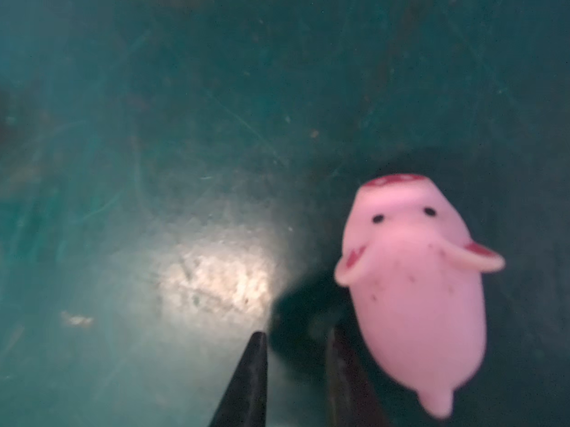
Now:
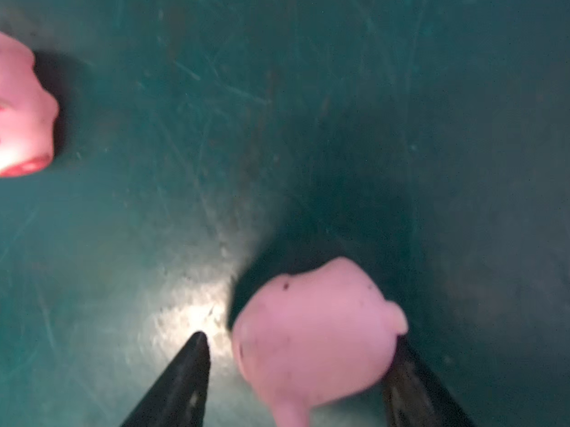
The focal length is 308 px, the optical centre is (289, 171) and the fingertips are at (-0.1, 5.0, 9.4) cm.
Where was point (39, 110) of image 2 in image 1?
out of view
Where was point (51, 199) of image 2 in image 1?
[168, 24]
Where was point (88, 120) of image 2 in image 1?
out of view
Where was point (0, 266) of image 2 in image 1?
[92, 96]
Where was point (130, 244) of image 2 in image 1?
[252, 85]
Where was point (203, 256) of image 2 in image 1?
[338, 113]
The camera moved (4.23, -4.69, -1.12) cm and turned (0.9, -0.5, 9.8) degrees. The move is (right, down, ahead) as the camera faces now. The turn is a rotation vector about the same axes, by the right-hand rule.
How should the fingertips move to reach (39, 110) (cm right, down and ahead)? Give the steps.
Match in image 1: out of view, so can't triangulate
Depth by eye ≈ 10.1 cm
Right of the camera = (x − centre x) × depth ÷ focal length = (39 − 289) × 10.1 ÷ 308 = -8.2 cm
Down from the camera = (y − centre y) × depth ÷ focal length = (110 − 171) × 10.1 ÷ 308 = -2.0 cm
From the fingertips = (right, down, depth) − fingertips = (-8.2, -2.0, 10.1) − (-0.1, 5.0, 9.4) = (-8.1, -7.0, 0.7) cm
If I closed now, would that point be between the fingertips? no
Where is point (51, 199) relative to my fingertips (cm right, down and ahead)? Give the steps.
Match in image 1: (168, 24)
Lens distortion: small
Without the rotation = (168, 24) rotated by (-0.9, 0.5, -9.8) degrees = (149, 53)
Disparity in y = 53 − 199 = -146 px
Pixels from centre = 53 − 171 = -118 px
Depth = (focal length × move down − pixels from centre × move ahead) ÷ disparity = (308 × (-4.69) − (-118) × (-1.12)) ÷ (-146) = (-1444.52 − 132.16) ÷ (-146) = -1576.68 ÷ (-146) = 10.8 cm
Right of the camera = (x − centre x) × depth ÷ focal length = (51 − 289) × 10.8 ÷ 308 = -8.3 cm
Down from the camera = (y − centre y) × depth ÷ focal length = (199 − 171) × 10.8 ÷ 308 = 1.0 cm
From the fingertips = (right, down, depth) − fingertips = (-8.3, 1.0, 10.8) − (-0.1, 5.0, 9.4) = (-8.2, -4.0, 1.4) cm
If I closed now, would that point be between the fingertips? no
